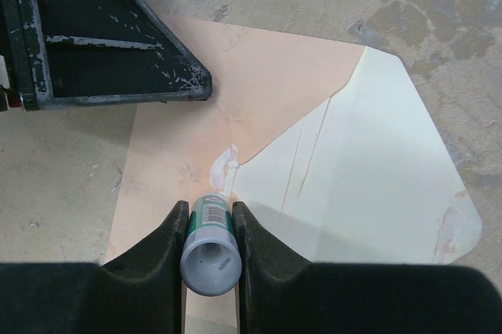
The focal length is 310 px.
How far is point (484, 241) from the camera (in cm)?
15.8
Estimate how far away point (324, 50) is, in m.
0.161
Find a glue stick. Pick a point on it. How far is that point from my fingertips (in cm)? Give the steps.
Where the fingertips would meet: pixel (210, 230), depth ≈ 14.8 cm
Glue stick: pixel (209, 263), depth ≈ 10.3 cm
Forward = object depth - fingertip depth = 10.3 - 14.8 = -4.5 cm
Right of the fingertips ≈ 0.0 cm
Down from the fingertips ≈ 0.3 cm
Total distance = √(forward² + right² + down²) = √((-4.5)² + 0.0² + 0.3²) = 4.5 cm
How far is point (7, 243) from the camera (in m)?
0.183
